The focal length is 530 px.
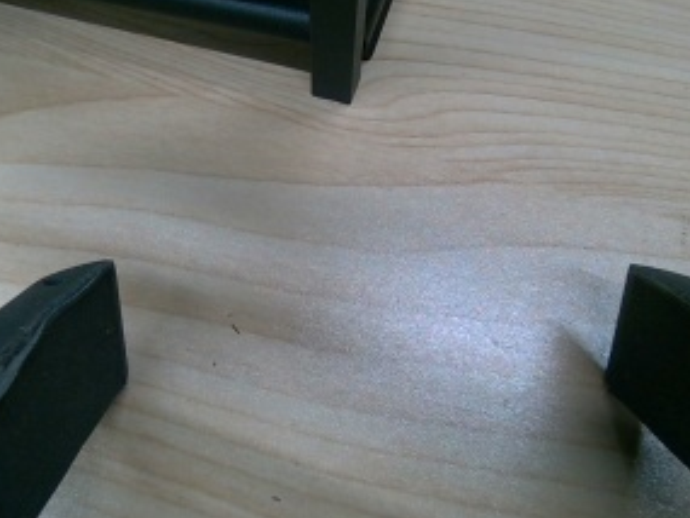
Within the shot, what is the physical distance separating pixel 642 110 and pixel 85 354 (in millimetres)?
80

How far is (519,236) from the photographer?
0.068m

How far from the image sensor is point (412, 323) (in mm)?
62

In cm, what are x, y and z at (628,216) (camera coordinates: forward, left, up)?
(7.0, -3.7, 0.6)

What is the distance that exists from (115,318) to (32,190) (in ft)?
0.099

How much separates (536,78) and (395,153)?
2.7 cm

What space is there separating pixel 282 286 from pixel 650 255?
0.151 feet

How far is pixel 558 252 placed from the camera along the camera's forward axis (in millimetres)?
67

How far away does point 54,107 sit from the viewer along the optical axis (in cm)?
7.3

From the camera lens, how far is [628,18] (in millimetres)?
88

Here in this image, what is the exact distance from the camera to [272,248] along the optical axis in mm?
65

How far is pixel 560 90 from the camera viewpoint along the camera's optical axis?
0.261 feet

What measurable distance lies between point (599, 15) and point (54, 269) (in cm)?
9.2

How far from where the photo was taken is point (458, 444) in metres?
0.056

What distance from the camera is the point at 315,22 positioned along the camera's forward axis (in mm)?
64

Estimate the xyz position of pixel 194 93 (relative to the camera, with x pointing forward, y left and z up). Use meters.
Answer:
(0.075, 0.022, 0.024)

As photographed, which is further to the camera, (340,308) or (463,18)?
(463,18)

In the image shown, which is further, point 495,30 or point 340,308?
point 495,30

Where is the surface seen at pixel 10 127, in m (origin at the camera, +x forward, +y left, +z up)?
(0.071, 0.047, 0.019)
